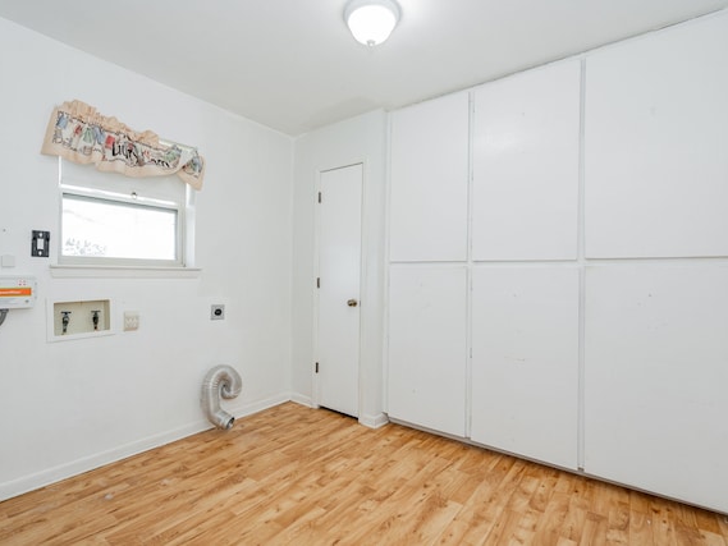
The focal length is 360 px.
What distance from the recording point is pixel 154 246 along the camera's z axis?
277 centimetres

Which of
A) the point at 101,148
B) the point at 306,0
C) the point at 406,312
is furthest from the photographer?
the point at 406,312

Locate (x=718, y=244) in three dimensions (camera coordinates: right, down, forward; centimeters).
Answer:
(183, -15, 189)

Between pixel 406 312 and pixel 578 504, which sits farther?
pixel 406 312

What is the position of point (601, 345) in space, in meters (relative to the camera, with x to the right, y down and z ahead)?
(1.42, 0.44, 2.19)

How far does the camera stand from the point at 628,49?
212 cm

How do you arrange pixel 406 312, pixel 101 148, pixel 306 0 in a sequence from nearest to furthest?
pixel 306 0 → pixel 101 148 → pixel 406 312

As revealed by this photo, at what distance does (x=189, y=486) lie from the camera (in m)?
2.15

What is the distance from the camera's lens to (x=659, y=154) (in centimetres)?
204

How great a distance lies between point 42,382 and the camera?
213cm

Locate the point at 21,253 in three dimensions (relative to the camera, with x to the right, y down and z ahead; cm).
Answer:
(-197, -11, 207)

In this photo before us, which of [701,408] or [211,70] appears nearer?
[701,408]

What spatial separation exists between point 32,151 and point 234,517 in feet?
7.75

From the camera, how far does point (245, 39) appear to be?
2.16 m

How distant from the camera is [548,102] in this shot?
2.37m

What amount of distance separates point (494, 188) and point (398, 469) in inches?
79.2

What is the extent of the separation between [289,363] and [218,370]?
0.90 m

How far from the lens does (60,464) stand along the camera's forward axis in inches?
85.9

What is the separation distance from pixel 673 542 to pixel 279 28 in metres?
3.32

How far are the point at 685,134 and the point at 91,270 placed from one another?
3577 mm

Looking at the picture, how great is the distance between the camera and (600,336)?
2.19 metres

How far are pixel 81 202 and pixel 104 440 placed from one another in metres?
1.58
